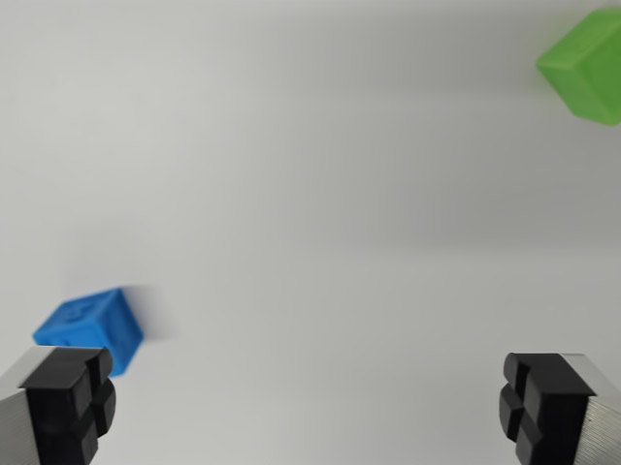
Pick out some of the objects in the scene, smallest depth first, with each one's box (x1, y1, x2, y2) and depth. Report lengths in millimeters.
- green cube: [537, 7, 621, 125], 314 mm
- blue cube: [33, 289, 144, 376], 382 mm

